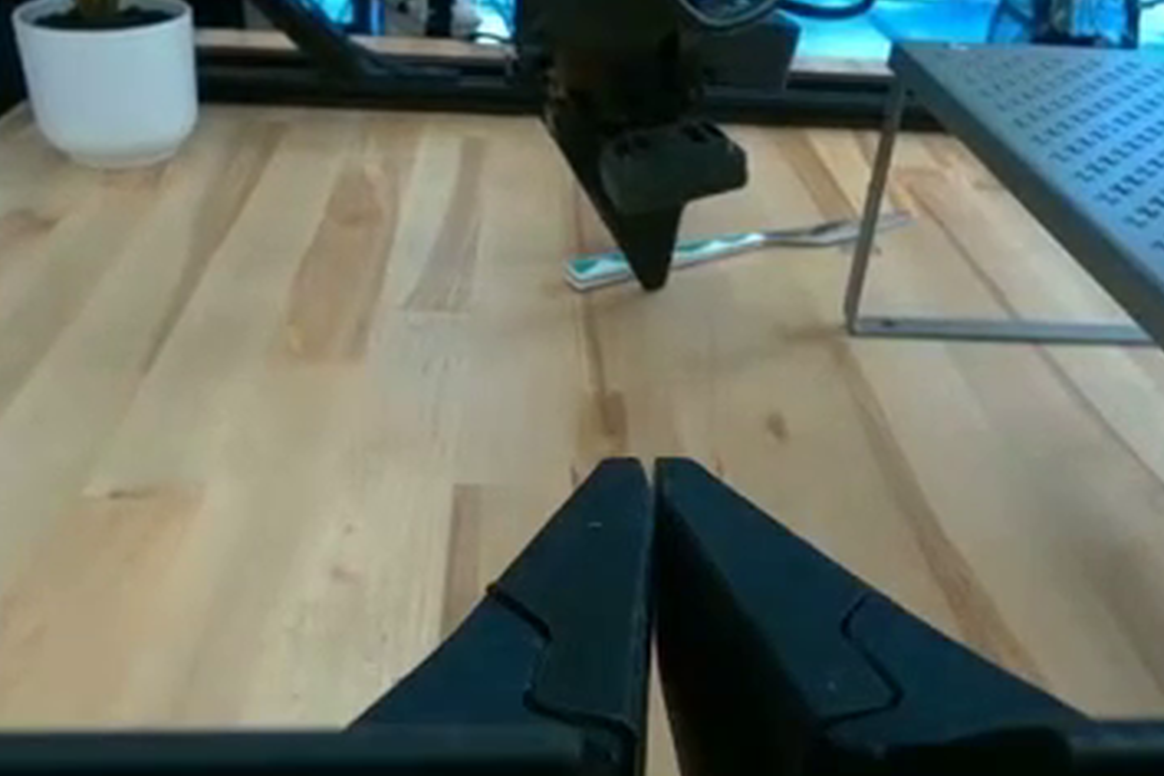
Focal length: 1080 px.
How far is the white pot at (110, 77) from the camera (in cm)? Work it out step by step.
Actual size ≈ 8.9 cm
Edges: (27, 83), (194, 76)
Apparent size = √((194 − 27)² + (83 − 76)²) = 167 px
Depth = focal length × actual size ÷ apparent size = 1080 × 8.9 ÷ 167 = 57.6 cm
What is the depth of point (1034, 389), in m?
0.468
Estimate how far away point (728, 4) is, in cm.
47.4
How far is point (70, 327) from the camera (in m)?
0.470
